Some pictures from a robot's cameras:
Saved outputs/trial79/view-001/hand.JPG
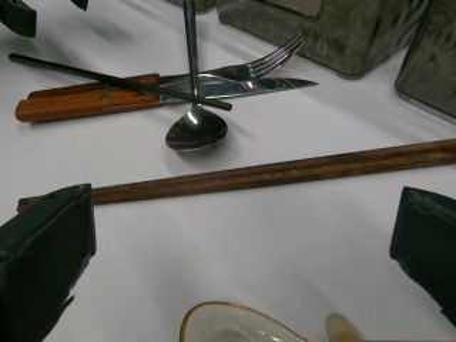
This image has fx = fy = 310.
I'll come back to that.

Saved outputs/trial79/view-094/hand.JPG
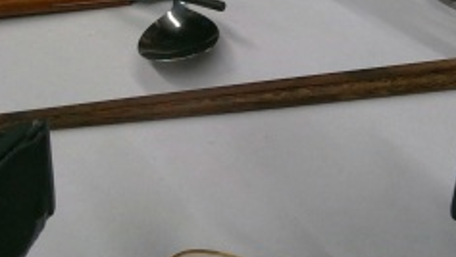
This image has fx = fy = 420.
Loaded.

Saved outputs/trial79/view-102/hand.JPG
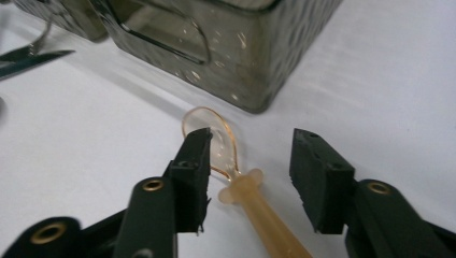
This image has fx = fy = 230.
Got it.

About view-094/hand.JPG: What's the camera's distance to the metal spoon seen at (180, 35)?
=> ~178 mm
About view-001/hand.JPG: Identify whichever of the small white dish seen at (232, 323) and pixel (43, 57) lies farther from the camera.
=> pixel (43, 57)
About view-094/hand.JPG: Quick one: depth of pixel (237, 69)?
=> ~180 mm
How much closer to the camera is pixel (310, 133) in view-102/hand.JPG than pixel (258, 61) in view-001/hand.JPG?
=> 134 mm
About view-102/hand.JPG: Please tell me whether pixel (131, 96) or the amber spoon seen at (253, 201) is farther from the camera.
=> pixel (131, 96)
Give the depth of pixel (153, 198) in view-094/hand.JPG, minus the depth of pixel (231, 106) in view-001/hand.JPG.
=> -48 mm
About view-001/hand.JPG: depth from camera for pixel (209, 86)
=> ~215 mm
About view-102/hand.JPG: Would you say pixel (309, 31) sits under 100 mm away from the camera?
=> no
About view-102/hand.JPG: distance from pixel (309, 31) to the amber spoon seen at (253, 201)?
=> ~117 mm
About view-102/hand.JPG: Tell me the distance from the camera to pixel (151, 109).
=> ~171 mm
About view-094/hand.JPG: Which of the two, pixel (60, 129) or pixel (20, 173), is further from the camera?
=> pixel (60, 129)
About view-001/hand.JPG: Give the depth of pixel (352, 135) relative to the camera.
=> ~178 mm
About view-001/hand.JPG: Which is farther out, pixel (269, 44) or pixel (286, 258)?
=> pixel (269, 44)
